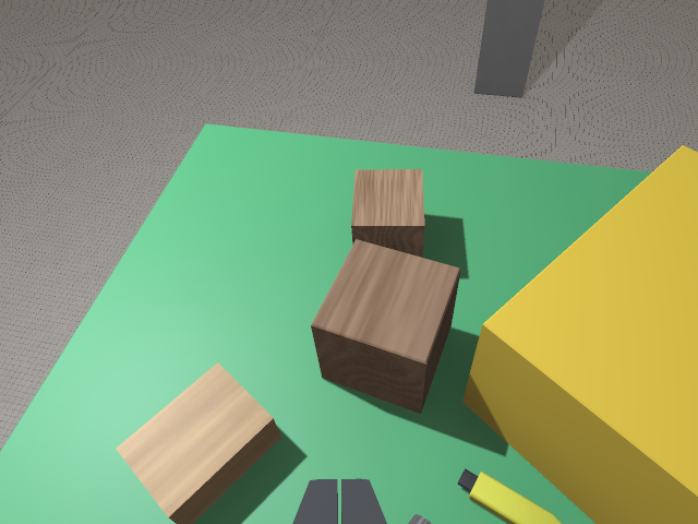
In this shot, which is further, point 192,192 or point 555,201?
point 192,192

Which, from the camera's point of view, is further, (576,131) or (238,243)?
(576,131)

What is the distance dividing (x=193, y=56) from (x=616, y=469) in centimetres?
234.2

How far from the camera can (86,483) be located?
267 millimetres

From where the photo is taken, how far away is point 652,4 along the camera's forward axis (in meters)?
2.264

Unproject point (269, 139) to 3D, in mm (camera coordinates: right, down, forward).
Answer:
(-63, -97, 425)

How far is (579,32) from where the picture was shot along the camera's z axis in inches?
85.30

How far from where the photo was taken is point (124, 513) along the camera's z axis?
25.7 cm

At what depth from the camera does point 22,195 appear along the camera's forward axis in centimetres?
175.4

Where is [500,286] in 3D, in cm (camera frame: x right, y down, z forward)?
(9.2, 1.5, 32.6)

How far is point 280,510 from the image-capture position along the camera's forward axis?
254 mm

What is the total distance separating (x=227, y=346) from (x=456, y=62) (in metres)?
2.012

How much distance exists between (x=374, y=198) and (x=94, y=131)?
192.3 centimetres

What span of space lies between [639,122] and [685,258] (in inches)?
72.11

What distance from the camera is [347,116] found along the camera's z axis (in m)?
1.915

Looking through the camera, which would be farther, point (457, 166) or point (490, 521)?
point (457, 166)

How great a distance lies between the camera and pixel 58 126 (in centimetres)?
197.8
